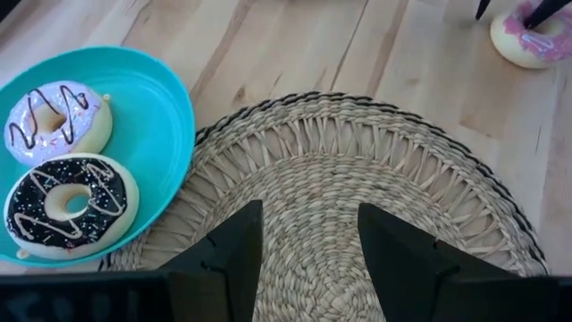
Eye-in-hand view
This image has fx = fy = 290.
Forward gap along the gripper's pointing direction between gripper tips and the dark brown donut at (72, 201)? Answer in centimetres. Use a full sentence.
To be level with the dark brown donut at (72, 201), the gripper must still advance 11.4 centimetres.
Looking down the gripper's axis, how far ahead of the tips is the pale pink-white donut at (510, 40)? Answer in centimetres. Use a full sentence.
The approach depth from the fingertips to the pale pink-white donut at (510, 40) is about 23.0 centimetres.
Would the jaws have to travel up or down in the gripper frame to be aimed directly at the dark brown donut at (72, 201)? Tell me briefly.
You'd move down.
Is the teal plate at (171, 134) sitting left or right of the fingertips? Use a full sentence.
With the gripper as reference, the teal plate at (171, 134) sits to the left.
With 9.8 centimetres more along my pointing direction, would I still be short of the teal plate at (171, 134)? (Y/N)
Y
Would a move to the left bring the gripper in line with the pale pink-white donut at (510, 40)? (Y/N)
N
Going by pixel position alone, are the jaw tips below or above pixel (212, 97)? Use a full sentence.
The jaw tips appear below pixel (212, 97) in the shot.
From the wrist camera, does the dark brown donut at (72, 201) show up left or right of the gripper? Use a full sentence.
For alignment with the dark brown donut at (72, 201), the direction of travel is left.
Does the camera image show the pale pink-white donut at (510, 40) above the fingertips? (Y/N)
Y.
